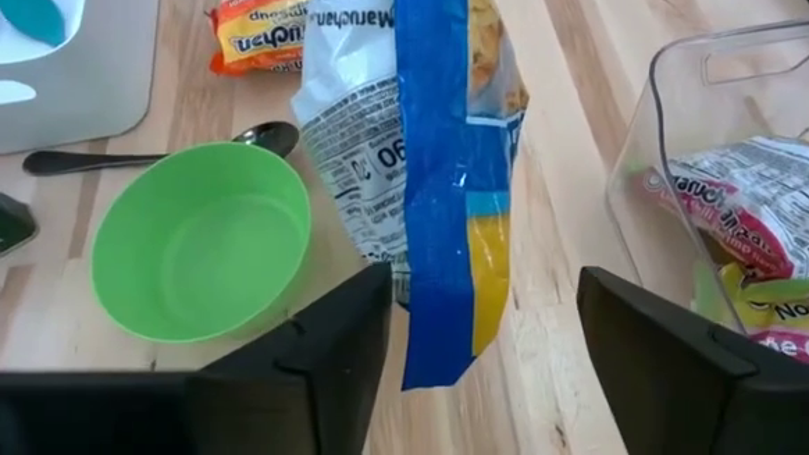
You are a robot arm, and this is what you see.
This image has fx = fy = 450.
In image pixel coordinates, with x growing rightward, does the spoon at <273, 135> have a smaller x value than the ramen packet at <409, 105>?

Yes

Which answer, left or right, is the mistaken side of the gripper where the spoon at <273, 135> sits in the camera view?

Right

